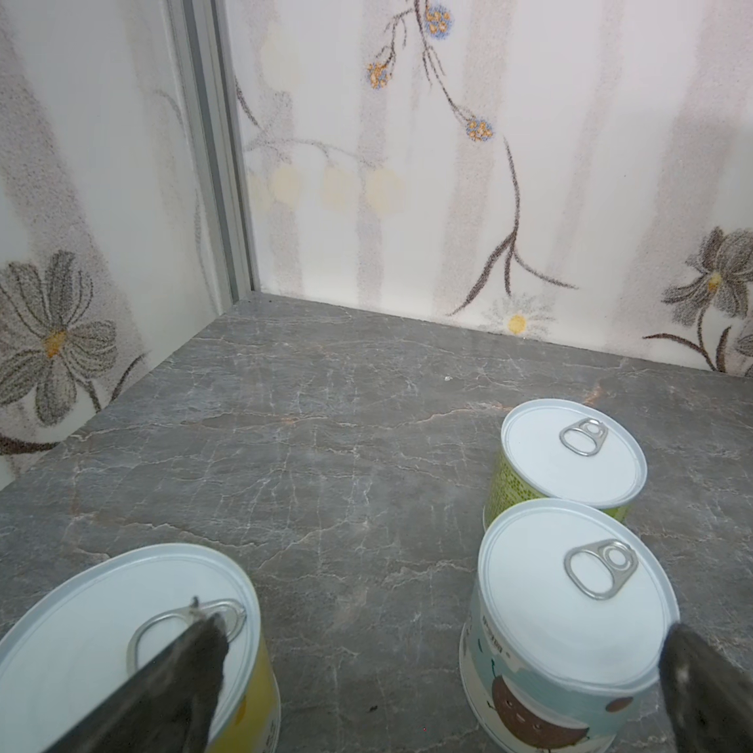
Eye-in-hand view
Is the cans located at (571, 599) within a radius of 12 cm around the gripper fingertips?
yes
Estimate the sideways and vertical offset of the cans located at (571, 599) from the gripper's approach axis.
5.0 cm to the right and 5.0 cm down
